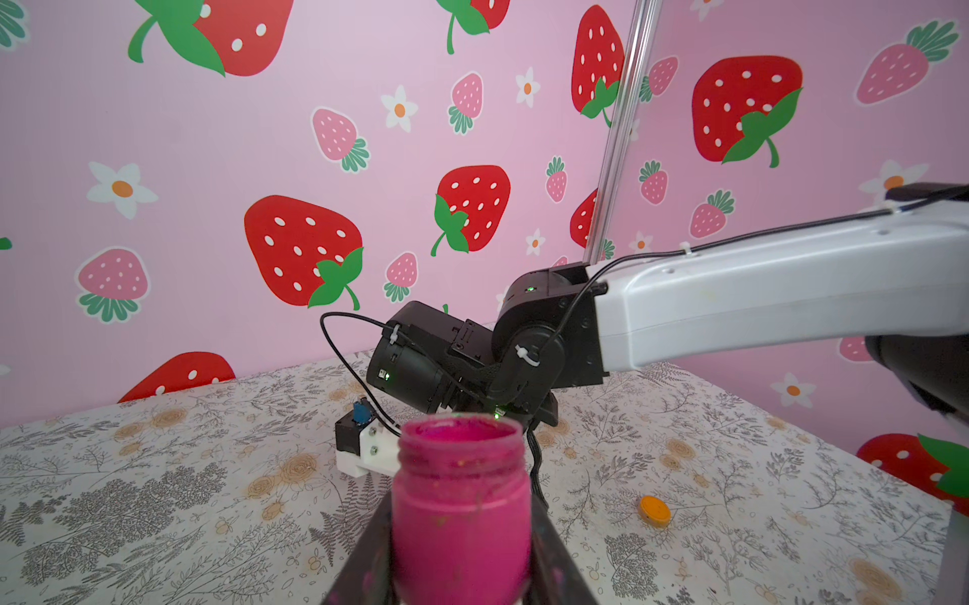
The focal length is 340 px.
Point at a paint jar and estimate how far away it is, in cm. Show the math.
Pixel: (449, 540)
Edge pixels: (392, 509), (530, 509)
Apparent size = 530 - 392 = 138 px
Real size: about 2.9 cm
Distance = focal length * real size / apparent size = 340 * 2.9 / 138 = 7.1 cm
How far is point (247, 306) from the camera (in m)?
0.56
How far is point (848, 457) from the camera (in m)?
0.51
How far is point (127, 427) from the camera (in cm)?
44.7
